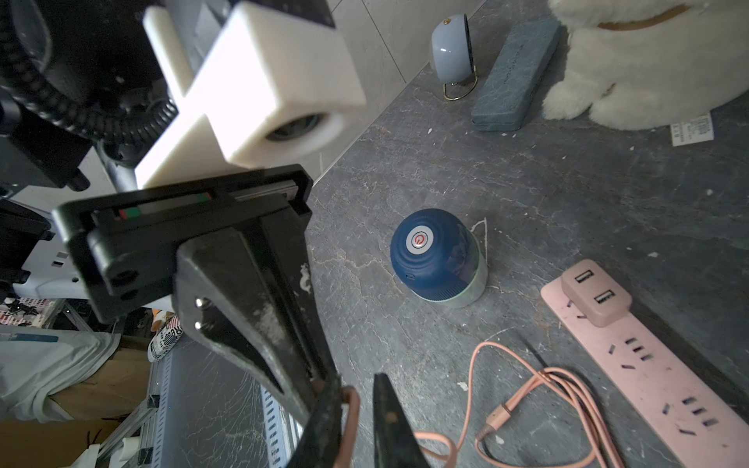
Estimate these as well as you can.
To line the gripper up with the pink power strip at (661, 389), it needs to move 0.23 m right.
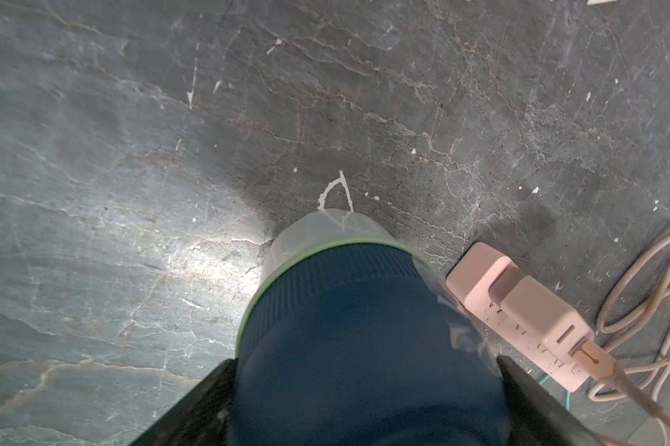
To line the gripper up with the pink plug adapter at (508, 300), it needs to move 0.09 m right.
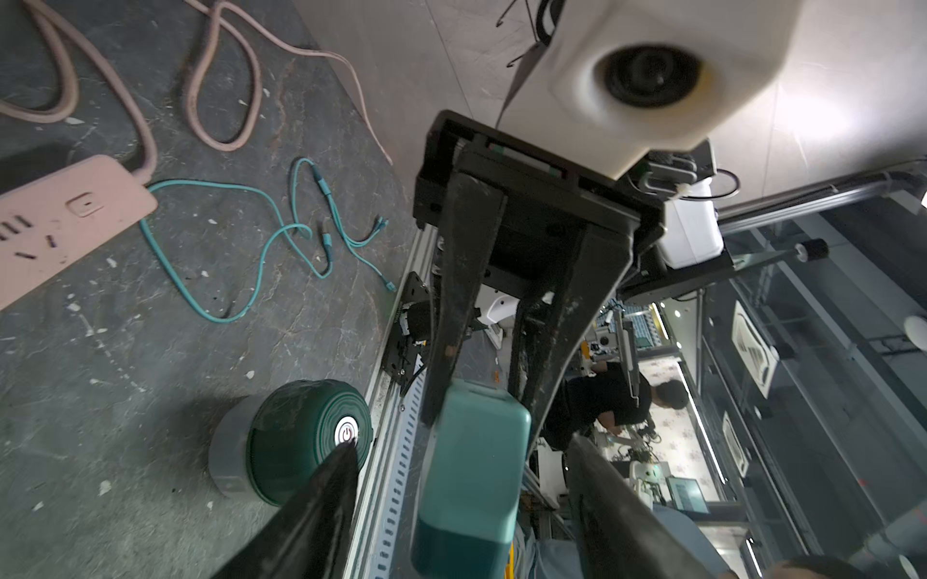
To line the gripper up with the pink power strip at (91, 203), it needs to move 0.25 m left.
